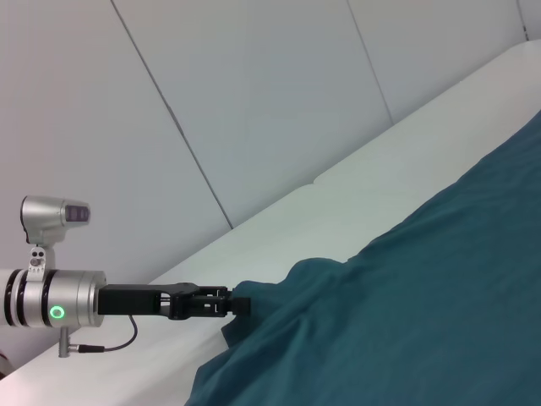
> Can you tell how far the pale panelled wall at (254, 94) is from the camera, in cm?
87.7 cm
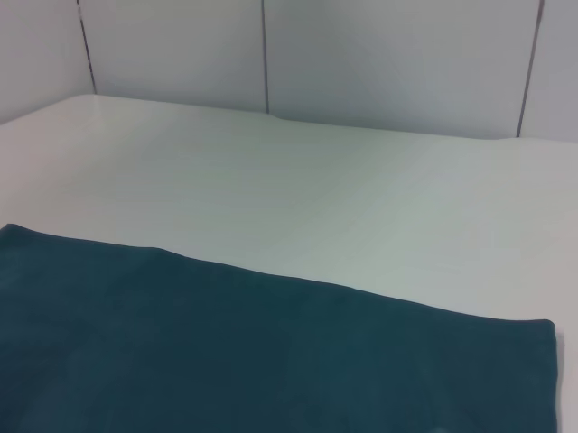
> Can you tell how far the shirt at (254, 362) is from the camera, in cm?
40.2 cm
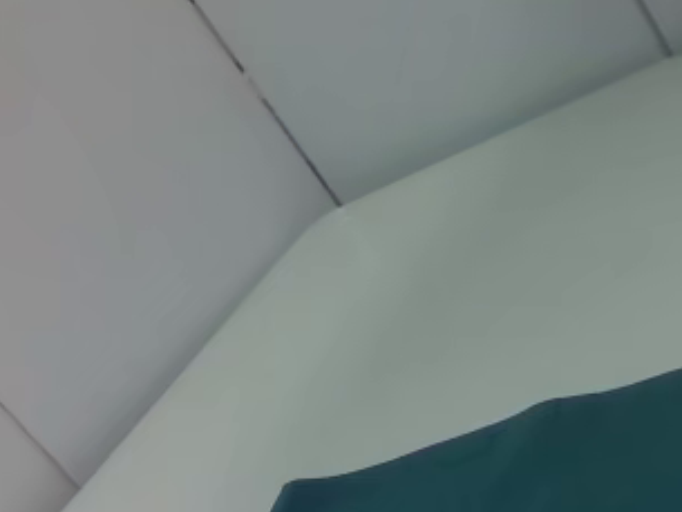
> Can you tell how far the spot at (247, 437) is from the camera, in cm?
88.8 cm
